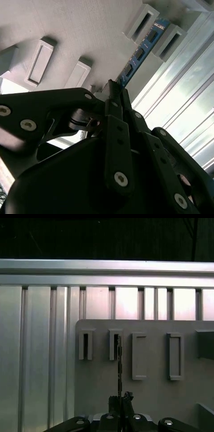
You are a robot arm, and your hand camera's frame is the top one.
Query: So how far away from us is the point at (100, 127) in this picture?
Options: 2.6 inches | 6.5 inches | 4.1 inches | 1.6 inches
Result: 4.1 inches
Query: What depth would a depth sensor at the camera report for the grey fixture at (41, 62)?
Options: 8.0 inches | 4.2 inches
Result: 8.0 inches
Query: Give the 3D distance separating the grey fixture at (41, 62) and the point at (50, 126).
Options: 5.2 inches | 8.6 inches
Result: 5.2 inches
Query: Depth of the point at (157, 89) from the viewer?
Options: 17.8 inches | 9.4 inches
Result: 9.4 inches
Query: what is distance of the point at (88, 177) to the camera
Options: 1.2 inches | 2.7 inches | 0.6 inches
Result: 2.7 inches
